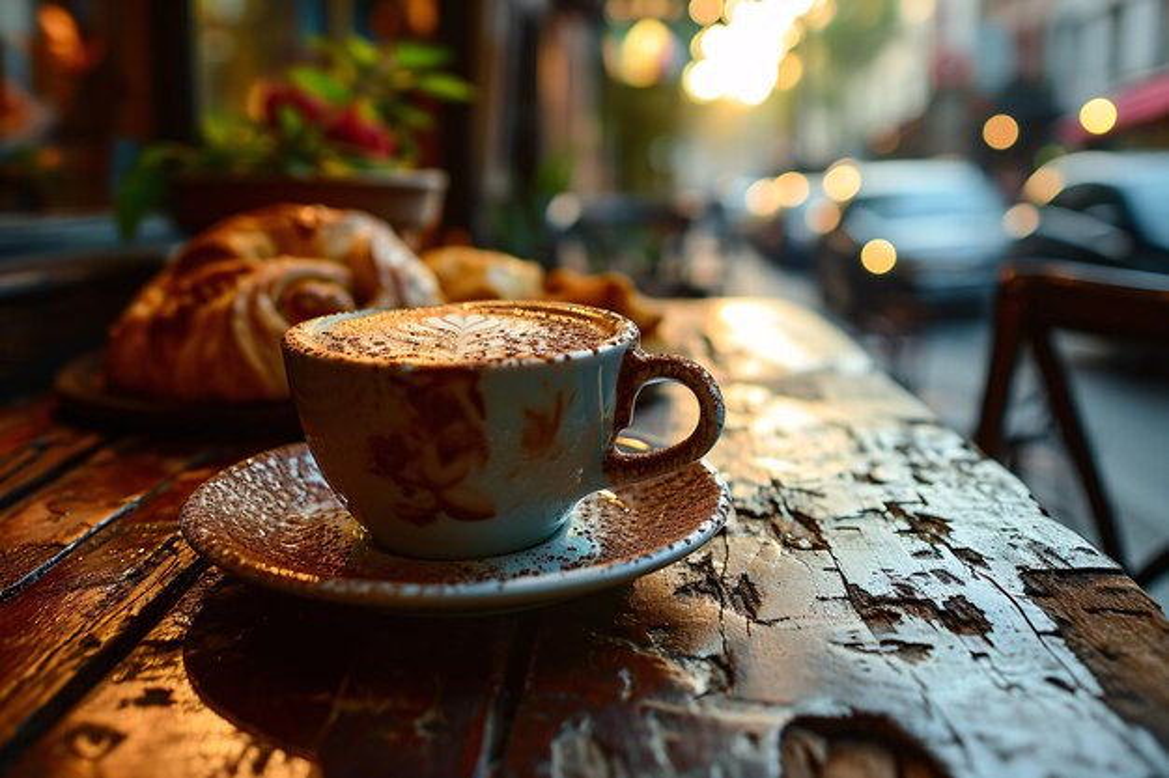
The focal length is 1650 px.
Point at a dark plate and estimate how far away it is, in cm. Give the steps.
Location: (161, 411)
Edges: (56, 390), (299, 430)
Apparent size = sqrt((299 - 56)^2 + (430 - 390)^2) = 246 px
True size ≈ 9.5 cm
Distance = focal length * true size / apparent size = 1650 * 9.5 / 246 = 63.7 cm
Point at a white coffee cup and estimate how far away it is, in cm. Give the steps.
Location: (478, 418)
Edges: (303, 422), (721, 411)
Apparent size = sqrt((721 - 303)^2 + (422 - 411)^2) = 418 px
True size ≈ 11.5 cm
Distance = focal length * true size / apparent size = 1650 * 11.5 / 418 = 45.4 cm
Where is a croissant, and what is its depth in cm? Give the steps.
Location: (258, 299)
Edges: (105, 366), (396, 236)
Apparent size = sqrt((396 - 105)^2 + (366 - 236)^2) = 319 px
True size ≈ 12.7 cm
Distance = focal length * true size / apparent size = 1650 * 12.7 / 319 = 65.7 cm
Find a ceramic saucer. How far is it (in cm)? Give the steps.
Location: (348, 564)
Edges: (183, 534), (703, 541)
Apparent size = sqrt((703 - 183)^2 + (541 - 534)^2) = 520 px
True size ≈ 14.8 cm
Distance = focal length * true size / apparent size = 1650 * 14.8 / 520 = 47.0 cm
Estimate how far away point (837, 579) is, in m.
0.477
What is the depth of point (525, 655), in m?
0.433
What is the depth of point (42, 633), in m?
0.444
